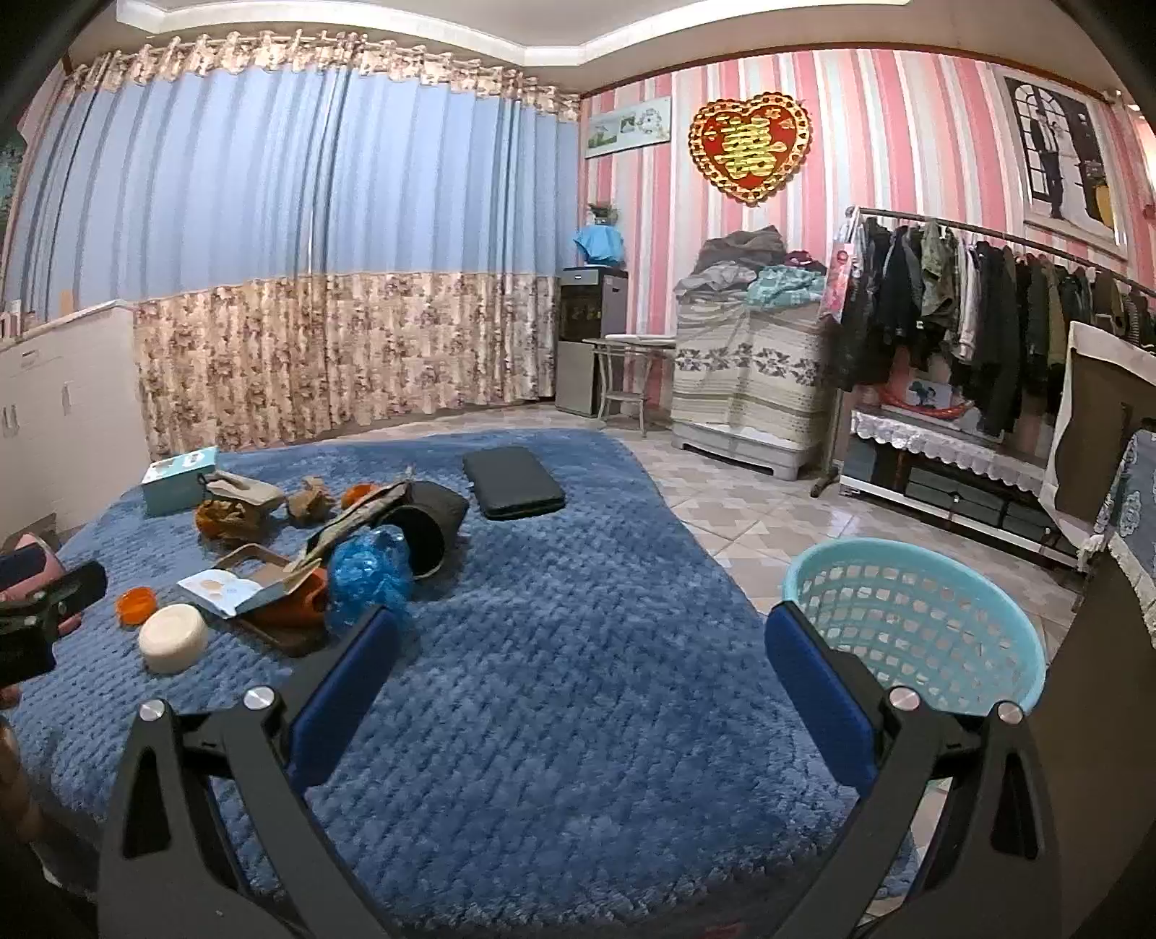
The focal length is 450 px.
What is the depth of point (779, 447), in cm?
196.7
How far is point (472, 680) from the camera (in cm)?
22.4
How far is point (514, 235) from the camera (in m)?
2.735
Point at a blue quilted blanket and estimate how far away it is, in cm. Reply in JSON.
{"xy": [579, 687], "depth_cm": 22.5}
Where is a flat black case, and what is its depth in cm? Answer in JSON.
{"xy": [514, 482], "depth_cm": 45.4}
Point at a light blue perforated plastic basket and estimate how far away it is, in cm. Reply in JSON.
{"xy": [918, 622], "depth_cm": 34.0}
